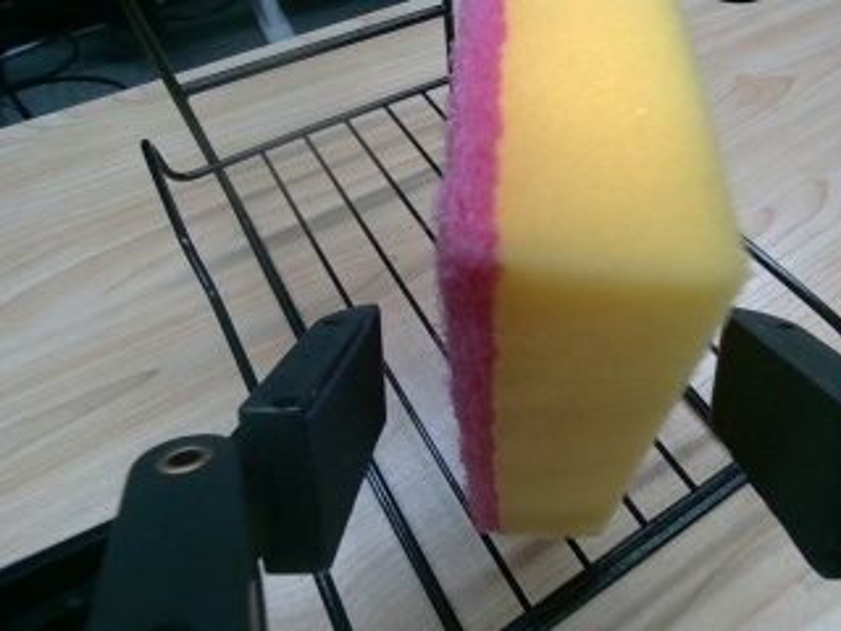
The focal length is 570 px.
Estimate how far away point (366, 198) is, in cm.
25.3
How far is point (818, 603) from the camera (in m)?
0.165
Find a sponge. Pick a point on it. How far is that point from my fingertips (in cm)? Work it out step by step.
Where the fingertips would meet: pixel (543, 353), depth: about 11.4 cm
Sponge: pixel (592, 258), depth: about 5.1 cm
Ahead = object depth - fingertip depth = 5.1 - 11.4 = -6.3 cm
Right of the fingertips: about -0.1 cm
Down from the fingertips: about -1.3 cm
Straight-line distance = sqrt(ahead^2 + right^2 + down^2) = sqrt((-6.3)^2 + (-0.1)^2 + (-1.3)^2) = 6.4 cm
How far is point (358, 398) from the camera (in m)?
0.087
